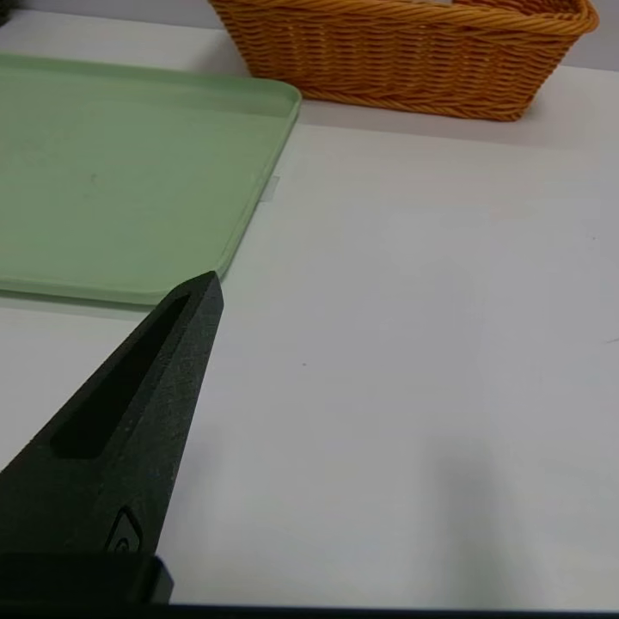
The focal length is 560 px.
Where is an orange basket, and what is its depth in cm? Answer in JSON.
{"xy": [458, 58], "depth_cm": 40.5}
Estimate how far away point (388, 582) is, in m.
0.18
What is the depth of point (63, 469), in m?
0.07
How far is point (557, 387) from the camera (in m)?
0.25
